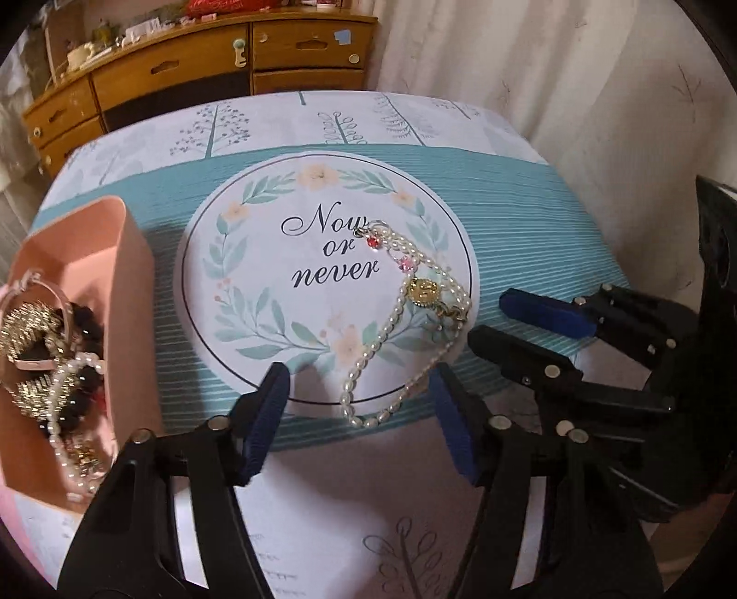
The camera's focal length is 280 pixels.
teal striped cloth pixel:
530,221
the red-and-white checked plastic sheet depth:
not visible
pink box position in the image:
134,258
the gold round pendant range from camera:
17.4 centimeters
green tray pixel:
not in this picture
